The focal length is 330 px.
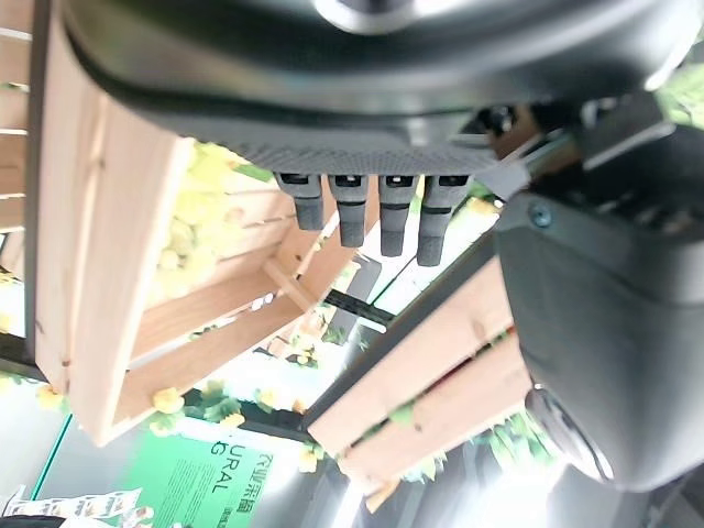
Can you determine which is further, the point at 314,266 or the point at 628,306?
the point at 314,266

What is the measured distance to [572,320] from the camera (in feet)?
0.230

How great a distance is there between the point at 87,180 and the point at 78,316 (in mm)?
132

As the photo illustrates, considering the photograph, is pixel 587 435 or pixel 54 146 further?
pixel 54 146

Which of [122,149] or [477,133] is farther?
[122,149]

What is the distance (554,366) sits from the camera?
82mm

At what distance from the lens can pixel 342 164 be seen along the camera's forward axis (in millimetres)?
79

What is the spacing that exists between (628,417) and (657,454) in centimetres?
1.4

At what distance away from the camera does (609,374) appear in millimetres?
68

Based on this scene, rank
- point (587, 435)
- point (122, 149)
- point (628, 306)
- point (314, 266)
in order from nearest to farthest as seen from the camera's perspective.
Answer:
point (628, 306) < point (587, 435) < point (122, 149) < point (314, 266)

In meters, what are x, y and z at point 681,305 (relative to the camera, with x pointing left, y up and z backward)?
(-0.050, -0.005, -0.054)

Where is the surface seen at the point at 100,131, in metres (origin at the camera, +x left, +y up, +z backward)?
(0.151, 0.081, -0.189)

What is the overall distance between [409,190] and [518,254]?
69 millimetres

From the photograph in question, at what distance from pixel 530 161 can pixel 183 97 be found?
0.059 metres

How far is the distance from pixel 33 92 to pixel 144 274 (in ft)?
0.432

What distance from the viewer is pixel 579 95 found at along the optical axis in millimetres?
50

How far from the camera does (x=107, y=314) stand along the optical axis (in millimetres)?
252

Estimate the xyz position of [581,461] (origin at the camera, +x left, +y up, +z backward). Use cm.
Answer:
(-5.6, -4.9, -8.8)

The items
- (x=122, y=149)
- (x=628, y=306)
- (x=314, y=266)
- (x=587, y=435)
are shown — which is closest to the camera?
(x=628, y=306)

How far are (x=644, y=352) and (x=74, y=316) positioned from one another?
1.202 feet

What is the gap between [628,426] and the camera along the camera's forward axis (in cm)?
7.2

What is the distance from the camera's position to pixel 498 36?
0.140ft

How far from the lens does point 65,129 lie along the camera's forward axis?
20.4 centimetres
